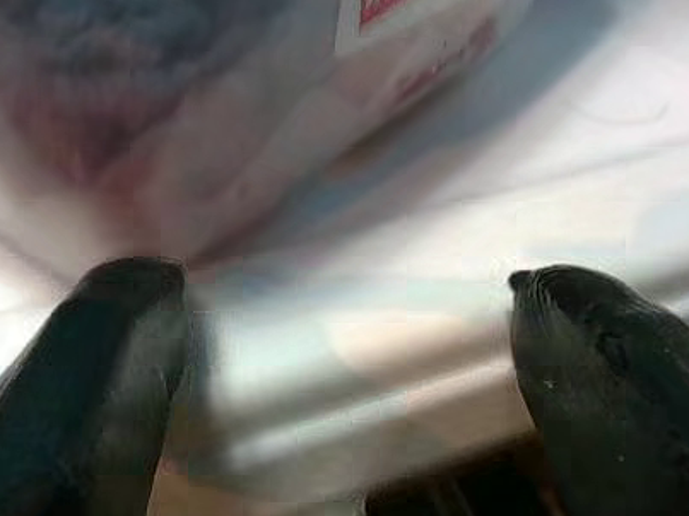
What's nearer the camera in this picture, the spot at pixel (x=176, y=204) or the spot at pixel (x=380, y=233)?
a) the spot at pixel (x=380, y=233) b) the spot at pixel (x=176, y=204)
b
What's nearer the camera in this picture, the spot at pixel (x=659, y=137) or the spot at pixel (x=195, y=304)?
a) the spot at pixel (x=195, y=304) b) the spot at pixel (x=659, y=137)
a
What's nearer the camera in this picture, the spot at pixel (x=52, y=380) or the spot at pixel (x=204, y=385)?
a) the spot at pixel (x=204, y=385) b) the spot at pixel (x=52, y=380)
b
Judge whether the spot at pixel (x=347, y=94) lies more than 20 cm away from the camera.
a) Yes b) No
b
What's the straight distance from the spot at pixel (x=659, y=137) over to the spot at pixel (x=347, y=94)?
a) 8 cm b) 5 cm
a
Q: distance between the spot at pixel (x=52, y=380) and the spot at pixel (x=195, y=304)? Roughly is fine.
5 cm
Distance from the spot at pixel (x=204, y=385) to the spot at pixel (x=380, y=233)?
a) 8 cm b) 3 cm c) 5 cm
c
